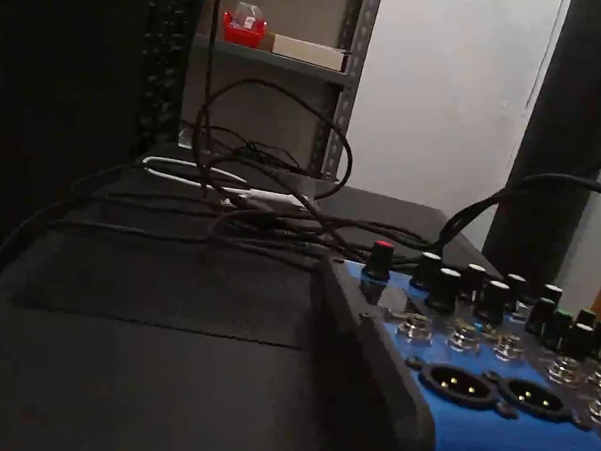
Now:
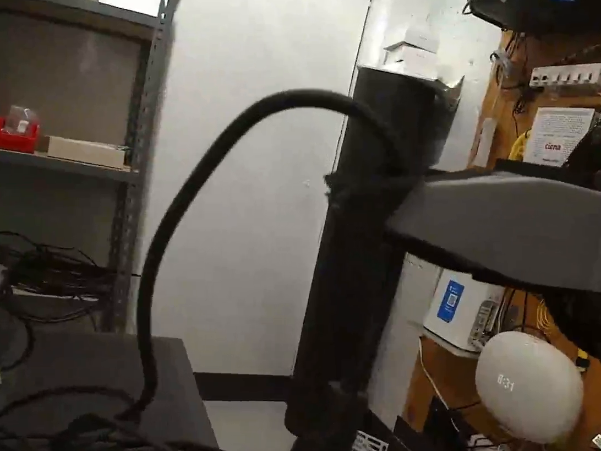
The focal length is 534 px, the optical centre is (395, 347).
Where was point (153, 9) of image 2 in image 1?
out of view
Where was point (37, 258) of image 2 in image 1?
[247, 154]
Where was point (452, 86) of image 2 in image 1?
out of view
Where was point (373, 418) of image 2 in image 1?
hidden
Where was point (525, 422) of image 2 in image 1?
out of view
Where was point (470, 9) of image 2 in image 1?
out of view
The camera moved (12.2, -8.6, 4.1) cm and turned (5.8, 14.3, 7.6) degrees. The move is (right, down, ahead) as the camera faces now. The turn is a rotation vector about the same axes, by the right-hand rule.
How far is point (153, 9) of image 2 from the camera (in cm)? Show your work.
Match in image 1: out of view, so can't triangulate
Depth: about 120.6 cm
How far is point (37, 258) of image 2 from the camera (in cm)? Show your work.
Match in image 1: (247, 154)
Lens distortion: too large to triangulate
Depth: about 137.8 cm
